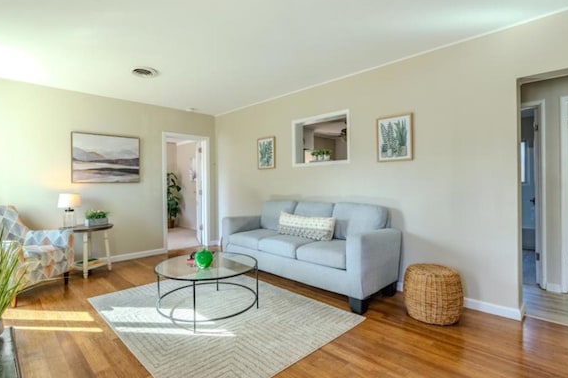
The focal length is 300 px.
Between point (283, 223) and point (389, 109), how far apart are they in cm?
177

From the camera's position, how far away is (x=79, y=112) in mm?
3966

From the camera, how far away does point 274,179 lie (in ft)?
14.8

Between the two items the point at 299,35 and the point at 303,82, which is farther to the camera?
the point at 303,82

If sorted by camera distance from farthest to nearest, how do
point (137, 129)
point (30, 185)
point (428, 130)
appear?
1. point (137, 129)
2. point (30, 185)
3. point (428, 130)

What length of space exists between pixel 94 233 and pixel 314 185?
10.3ft

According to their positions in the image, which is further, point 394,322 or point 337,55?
point 337,55

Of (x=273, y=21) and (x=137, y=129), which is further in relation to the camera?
(x=137, y=129)

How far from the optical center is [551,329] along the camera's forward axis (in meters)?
2.32

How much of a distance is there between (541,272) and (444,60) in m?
2.42

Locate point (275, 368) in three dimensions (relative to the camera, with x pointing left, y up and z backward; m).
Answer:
(0.05, -1.11, -1.81)

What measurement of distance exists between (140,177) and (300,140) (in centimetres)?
254

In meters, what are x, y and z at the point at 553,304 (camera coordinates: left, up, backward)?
(-2.45, -1.05, -2.77)

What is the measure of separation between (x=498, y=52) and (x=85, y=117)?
4786 mm

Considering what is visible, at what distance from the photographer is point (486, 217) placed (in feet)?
8.62

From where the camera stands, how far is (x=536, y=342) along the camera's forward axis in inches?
83.9

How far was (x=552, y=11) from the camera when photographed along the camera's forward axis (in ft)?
7.51

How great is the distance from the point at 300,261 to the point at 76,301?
7.35ft

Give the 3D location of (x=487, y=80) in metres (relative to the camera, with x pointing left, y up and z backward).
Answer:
(-1.74, 0.93, -2.61)

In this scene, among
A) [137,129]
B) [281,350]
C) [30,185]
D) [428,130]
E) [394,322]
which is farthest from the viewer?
[137,129]

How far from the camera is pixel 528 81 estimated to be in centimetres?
257

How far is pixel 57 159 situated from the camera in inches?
150

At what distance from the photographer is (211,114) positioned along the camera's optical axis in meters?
5.39
